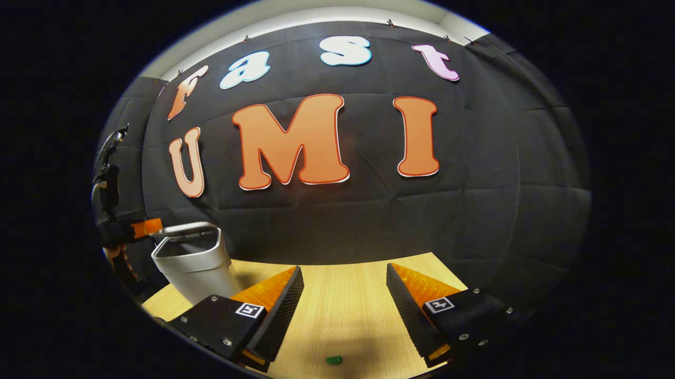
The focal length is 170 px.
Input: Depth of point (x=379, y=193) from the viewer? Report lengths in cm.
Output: 51.8 cm
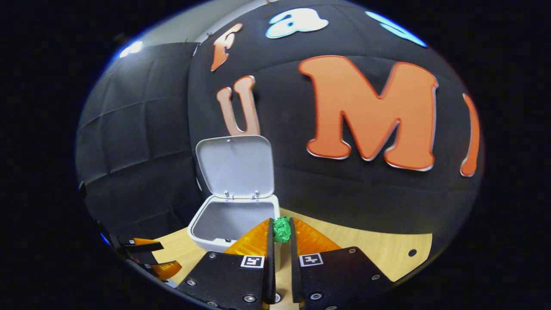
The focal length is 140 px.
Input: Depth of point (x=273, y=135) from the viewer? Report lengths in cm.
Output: 51.3 cm
